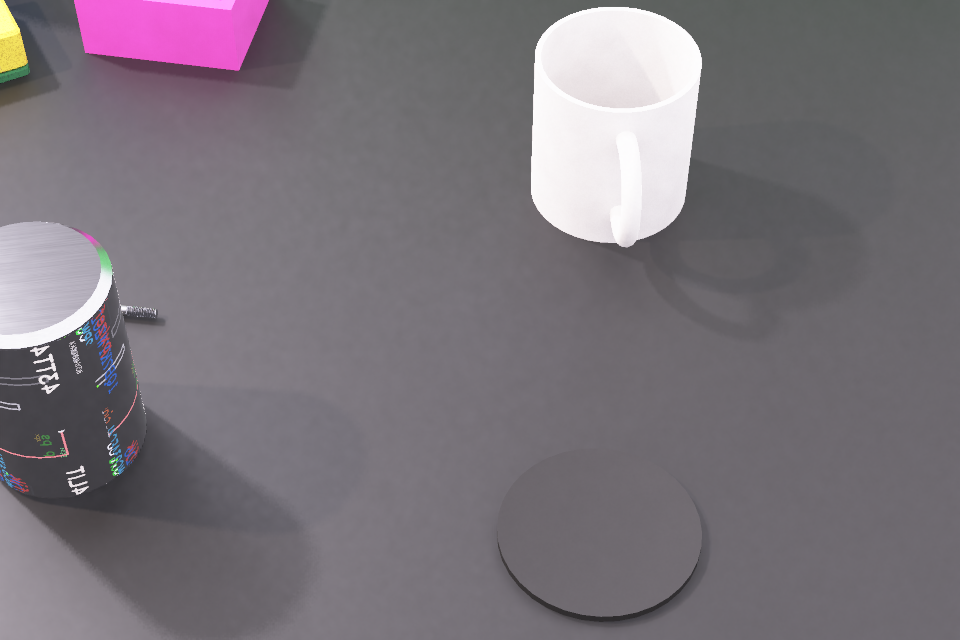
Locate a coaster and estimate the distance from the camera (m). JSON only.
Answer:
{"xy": [599, 534], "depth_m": 0.755}

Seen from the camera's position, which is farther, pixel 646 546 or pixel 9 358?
pixel 646 546

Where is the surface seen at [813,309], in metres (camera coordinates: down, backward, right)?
(-0.005, -0.852, 0.167)

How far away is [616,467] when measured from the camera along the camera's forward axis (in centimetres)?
78.0

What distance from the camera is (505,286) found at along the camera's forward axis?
2.830 ft

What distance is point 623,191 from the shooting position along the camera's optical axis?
81.5 cm

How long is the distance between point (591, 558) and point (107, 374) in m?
0.225

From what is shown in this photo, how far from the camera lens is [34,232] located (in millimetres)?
732

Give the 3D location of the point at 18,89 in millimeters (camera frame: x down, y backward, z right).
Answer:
(-131, -966, -262)

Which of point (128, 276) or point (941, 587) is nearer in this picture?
point (941, 587)

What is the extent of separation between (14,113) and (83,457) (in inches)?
11.01

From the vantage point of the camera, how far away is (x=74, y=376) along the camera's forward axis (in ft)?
2.349

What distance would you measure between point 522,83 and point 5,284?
36.2cm

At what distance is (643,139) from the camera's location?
2.733 feet

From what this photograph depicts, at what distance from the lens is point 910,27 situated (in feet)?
3.297

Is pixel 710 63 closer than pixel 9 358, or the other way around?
pixel 9 358

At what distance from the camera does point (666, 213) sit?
88.3 cm

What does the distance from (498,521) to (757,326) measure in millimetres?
177
